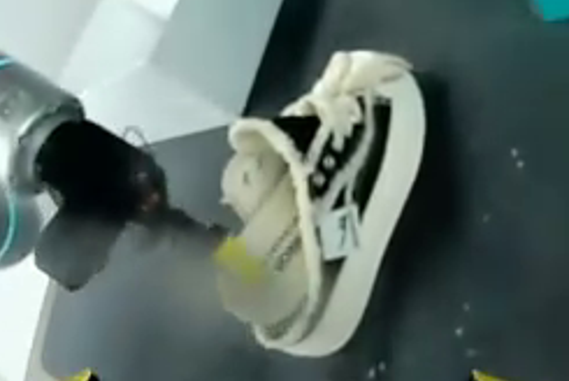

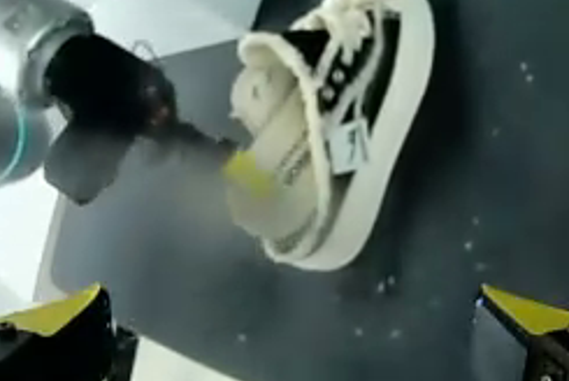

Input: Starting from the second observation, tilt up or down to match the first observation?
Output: Up.
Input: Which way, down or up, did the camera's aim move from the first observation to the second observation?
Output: Down.
